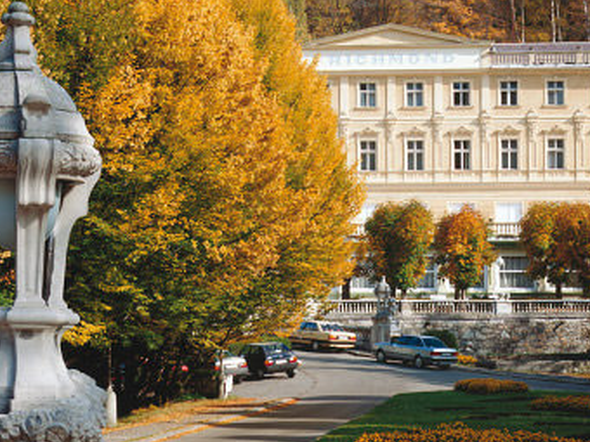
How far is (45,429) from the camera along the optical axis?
6699 mm

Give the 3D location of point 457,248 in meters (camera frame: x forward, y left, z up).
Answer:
(62.84, -9.64, -1.65)

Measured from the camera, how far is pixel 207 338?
2435 centimetres

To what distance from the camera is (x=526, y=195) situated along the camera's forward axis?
74.6 metres

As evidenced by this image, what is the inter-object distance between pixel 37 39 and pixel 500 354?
1749 inches

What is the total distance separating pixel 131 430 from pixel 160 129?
247 inches

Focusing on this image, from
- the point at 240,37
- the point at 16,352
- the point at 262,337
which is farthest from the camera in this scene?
the point at 262,337

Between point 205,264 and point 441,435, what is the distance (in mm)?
6895

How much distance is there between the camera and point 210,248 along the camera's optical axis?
20.3 metres

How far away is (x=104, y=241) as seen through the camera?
18.4m

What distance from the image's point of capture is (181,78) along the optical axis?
20846 mm

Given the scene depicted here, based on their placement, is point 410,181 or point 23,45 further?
point 410,181

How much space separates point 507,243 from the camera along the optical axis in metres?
70.3

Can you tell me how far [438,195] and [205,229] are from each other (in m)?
56.0

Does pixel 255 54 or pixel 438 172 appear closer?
pixel 255 54

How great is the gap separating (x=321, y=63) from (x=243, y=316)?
51400mm

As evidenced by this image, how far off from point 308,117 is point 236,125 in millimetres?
11603

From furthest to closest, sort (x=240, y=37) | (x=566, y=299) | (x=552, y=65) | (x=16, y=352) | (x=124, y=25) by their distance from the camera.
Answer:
(x=552, y=65)
(x=566, y=299)
(x=240, y=37)
(x=124, y=25)
(x=16, y=352)

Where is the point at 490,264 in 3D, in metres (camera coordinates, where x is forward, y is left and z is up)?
(65.75, -12.13, -2.70)

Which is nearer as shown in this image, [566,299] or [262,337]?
[262,337]

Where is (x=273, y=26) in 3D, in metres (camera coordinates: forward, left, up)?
(31.34, 0.65, 5.77)

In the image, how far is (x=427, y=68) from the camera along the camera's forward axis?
244ft

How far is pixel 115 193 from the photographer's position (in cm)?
1842
